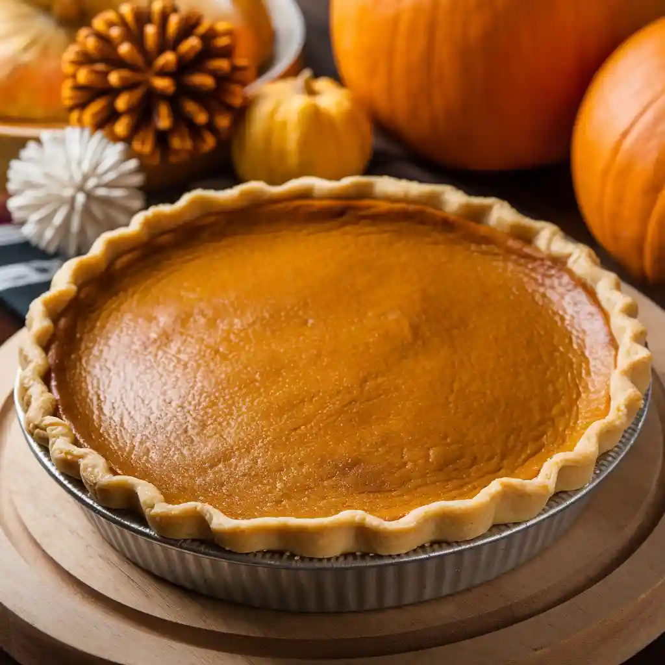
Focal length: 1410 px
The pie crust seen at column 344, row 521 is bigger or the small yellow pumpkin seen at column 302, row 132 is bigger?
The pie crust
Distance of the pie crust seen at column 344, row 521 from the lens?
Around 499 mm
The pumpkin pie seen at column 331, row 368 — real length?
Around 258 mm
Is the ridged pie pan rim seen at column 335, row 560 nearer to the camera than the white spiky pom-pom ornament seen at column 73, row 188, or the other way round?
The ridged pie pan rim
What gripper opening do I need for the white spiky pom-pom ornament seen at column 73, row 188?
Around 63 mm
